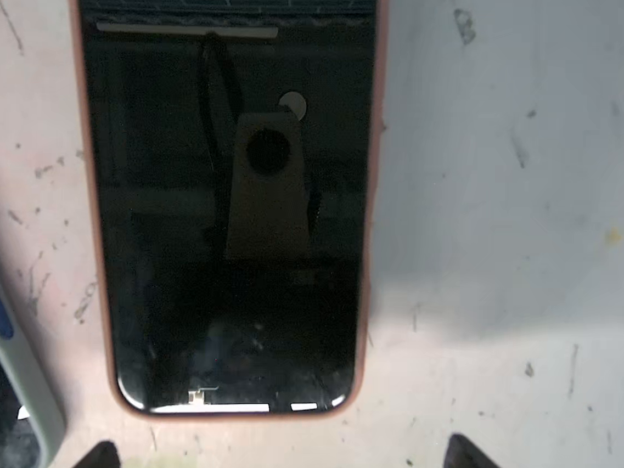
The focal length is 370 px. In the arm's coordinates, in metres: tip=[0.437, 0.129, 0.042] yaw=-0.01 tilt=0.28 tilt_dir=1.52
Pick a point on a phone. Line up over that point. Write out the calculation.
Phone: at (231, 46)
Where the gripper would land: (271, 416)
Gap right in the picture ≈ -0.010 m
Gap up in the picture ≈ 0.096 m
Picture right, in the arm's axes = (cos(yaw), sin(yaw)) = (cos(-0.01), sin(-0.01)) = (1.000, -0.010)
Picture up, in the arm's axes = (-sin(yaw), cos(yaw)) = (0.010, 1.000)
Move = gap right × picture right + gap up × picture up = -0.010 × (1.000, -0.010) + 0.096 × (0.010, 1.000) = (-0.009, 0.096) m
Goal = tip + move = (0.437, 0.129) + (-0.009, 0.096) = (0.428, 0.225) m
Length of the move = √((-0.009)² + 0.096²) = 0.096 m
Already lined up (within 0.02 m)? 0.096 ≥ 0.02, so no
